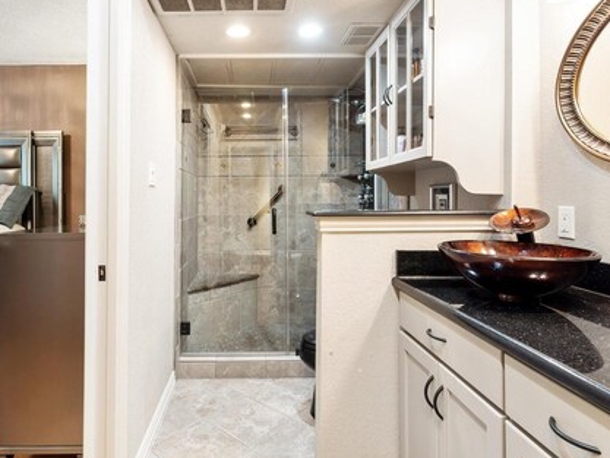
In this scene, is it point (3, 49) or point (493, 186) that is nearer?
point (493, 186)

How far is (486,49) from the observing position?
65.9 inches

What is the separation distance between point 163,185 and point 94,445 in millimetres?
1262

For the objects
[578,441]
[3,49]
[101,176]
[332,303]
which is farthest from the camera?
[3,49]

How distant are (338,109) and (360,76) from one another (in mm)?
414

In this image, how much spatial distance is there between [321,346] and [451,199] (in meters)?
1.07

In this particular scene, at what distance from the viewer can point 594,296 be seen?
1433 mm

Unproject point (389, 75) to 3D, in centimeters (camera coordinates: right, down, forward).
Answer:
(44, -85, 206)

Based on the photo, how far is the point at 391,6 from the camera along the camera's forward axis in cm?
187

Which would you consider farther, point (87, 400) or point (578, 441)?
point (87, 400)

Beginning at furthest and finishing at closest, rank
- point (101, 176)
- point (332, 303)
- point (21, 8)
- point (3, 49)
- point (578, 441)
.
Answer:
1. point (3, 49)
2. point (21, 8)
3. point (332, 303)
4. point (101, 176)
5. point (578, 441)

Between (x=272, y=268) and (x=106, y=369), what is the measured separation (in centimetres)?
199

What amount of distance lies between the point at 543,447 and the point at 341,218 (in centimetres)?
88

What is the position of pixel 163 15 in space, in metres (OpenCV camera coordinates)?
(-0.75, -1.12, 1.76)

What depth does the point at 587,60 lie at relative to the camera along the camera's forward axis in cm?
147

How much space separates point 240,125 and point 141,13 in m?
1.70

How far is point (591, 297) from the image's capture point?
141cm

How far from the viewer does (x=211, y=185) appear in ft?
10.4

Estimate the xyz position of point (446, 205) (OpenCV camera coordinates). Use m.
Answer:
(0.74, -0.14, 2.15)

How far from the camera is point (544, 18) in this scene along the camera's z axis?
1620 millimetres

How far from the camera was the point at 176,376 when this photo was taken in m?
2.50

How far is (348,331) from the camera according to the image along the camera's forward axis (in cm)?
159

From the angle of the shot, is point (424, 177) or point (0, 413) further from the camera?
point (424, 177)
